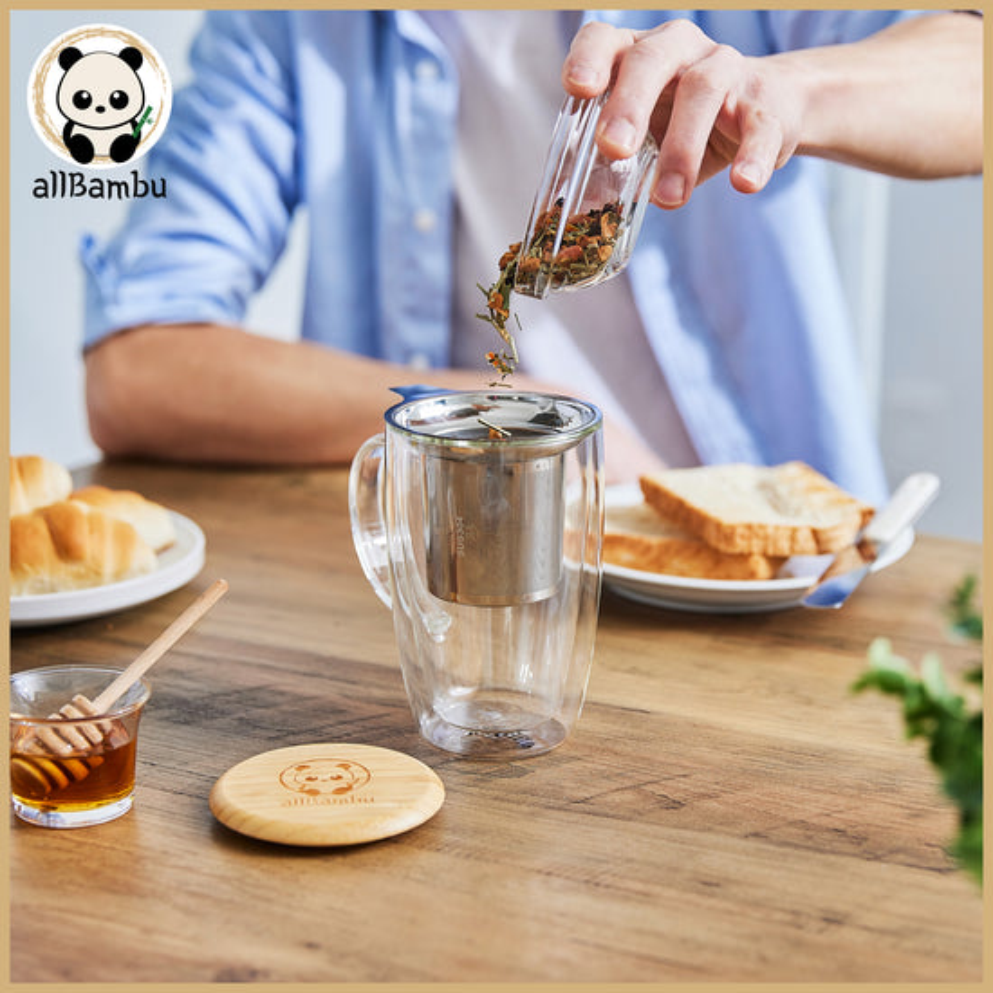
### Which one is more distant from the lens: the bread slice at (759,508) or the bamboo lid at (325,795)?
bread slice

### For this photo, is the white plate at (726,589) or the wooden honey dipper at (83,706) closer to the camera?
wooden honey dipper

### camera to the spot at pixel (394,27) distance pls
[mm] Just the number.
1444

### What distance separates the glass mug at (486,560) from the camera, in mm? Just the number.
810

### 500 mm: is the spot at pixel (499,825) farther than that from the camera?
yes

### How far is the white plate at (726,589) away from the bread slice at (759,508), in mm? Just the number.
75

